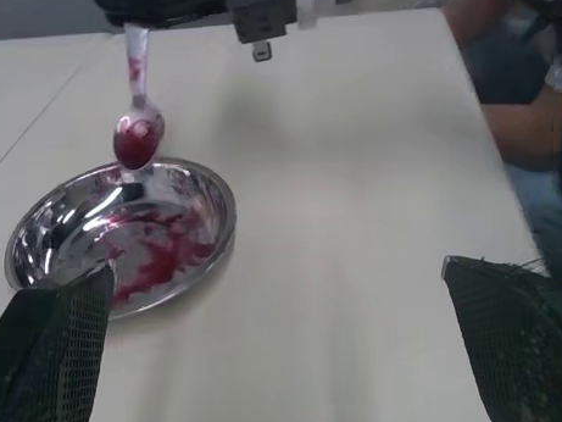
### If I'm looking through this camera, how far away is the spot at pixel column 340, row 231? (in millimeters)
About 295 mm

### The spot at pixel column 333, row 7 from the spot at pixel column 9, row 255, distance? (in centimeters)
About 23.1 cm

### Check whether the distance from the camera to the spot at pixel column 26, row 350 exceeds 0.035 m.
Yes

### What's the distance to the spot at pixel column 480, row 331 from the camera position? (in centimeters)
About 8.7 cm

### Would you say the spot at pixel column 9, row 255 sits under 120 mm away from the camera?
No

